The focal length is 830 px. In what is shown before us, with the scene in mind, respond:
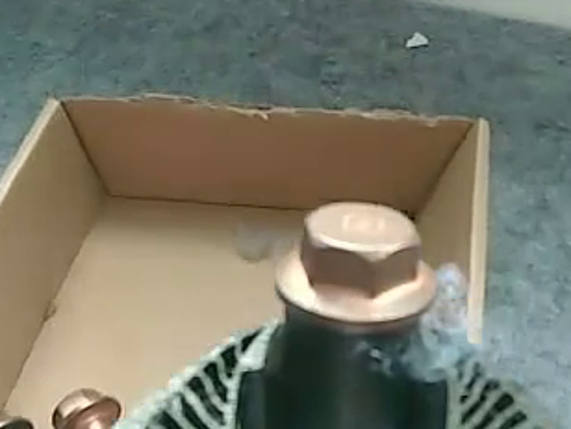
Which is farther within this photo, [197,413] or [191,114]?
[191,114]

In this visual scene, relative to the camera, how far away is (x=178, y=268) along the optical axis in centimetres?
31.1

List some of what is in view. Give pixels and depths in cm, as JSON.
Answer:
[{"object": "open cardboard box", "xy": [266, 116], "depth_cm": 29.1}]

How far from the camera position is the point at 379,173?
11.63 inches

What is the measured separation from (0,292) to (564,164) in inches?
8.28

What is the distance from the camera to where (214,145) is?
0.30m

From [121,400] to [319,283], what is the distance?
187 millimetres

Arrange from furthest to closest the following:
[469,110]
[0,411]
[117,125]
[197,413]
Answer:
[469,110]
[117,125]
[0,411]
[197,413]

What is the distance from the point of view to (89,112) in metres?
0.31

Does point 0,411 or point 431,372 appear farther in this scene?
point 0,411

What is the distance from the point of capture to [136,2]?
1.434 ft

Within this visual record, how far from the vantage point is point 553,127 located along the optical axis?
0.34 meters

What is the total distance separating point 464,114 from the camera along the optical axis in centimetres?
35.2

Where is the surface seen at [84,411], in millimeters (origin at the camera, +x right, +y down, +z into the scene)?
(-57, 57, 256)

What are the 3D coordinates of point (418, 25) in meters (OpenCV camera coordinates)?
(0.064, -0.092, 0.399)

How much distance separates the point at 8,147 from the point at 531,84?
0.746 feet

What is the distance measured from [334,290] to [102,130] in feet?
0.72

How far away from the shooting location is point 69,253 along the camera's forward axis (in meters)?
0.32
